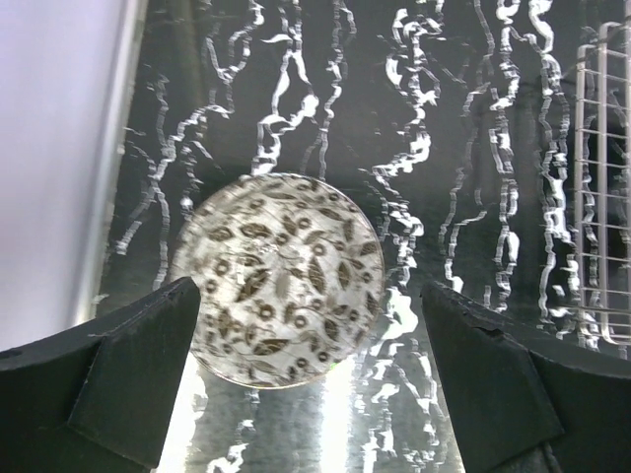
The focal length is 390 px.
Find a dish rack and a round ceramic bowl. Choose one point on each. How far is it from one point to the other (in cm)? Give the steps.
Dish rack: pixel (603, 68), depth: about 40.7 cm
Round ceramic bowl: pixel (281, 255), depth: about 25.2 cm
Difference across the image: about 38.3 cm
Depth difference = 40.7 - 25.2 = 15.5 cm
Distance = sqrt(difference across the image^2 + depth difference^2) = sqrt(38.3^2 + 15.5^2) = 41.3 cm
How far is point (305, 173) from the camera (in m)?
0.32
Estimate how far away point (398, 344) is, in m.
0.32
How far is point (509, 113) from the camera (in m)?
0.37
